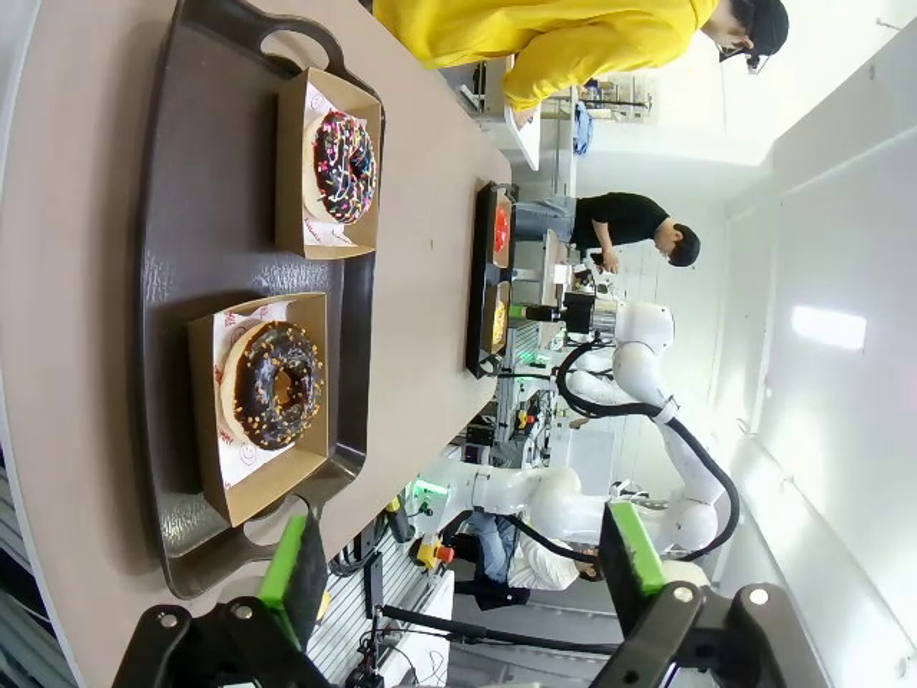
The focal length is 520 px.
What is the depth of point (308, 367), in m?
0.376
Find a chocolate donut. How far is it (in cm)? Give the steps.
Pixel: (272, 376)
Endpoints: (271, 321), (271, 449)
Span in the image = 449 - 321 = 128 px
Actual span ≈ 9.0 cm
Depth = focal length · actual span / span in the image = 520 · 9.0 / 128 = 36.6 cm
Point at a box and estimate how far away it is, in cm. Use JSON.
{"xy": [348, 99], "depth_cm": 40.7}
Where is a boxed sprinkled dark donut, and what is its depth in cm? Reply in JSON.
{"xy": [330, 121], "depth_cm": 37.8}
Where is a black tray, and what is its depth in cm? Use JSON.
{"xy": [208, 257], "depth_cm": 31.1}
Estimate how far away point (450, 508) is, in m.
1.203
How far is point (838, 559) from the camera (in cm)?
215.4
